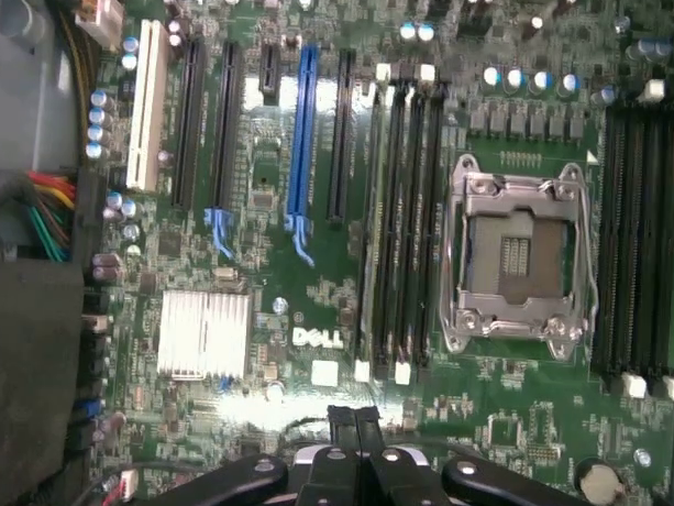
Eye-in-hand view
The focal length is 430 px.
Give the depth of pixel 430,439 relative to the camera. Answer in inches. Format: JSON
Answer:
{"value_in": 8.8}
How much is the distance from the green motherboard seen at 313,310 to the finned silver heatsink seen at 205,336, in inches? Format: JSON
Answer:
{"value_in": 2.3}
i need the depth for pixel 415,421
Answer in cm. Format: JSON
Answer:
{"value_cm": 22.4}
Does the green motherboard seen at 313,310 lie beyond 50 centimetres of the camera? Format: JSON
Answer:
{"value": false}
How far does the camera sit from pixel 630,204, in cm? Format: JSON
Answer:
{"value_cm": 22.8}
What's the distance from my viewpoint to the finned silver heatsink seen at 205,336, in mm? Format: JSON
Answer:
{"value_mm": 222}
